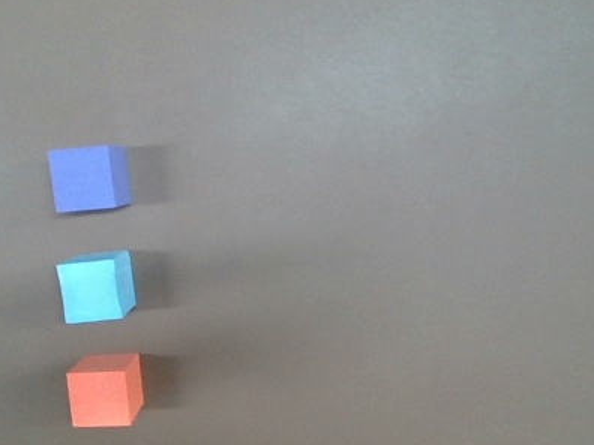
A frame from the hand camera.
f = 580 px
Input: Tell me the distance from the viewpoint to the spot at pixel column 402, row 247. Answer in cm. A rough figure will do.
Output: ~63 centimeters
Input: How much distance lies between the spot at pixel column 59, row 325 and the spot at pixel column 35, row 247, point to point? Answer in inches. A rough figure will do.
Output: ~4 inches
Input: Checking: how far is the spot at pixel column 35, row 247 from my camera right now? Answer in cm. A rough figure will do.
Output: ~62 centimeters
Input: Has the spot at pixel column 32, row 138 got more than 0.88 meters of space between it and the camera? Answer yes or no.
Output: No
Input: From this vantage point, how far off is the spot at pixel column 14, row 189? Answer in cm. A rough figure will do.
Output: ~61 centimeters
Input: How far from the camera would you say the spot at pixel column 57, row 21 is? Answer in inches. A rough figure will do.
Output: ~23 inches
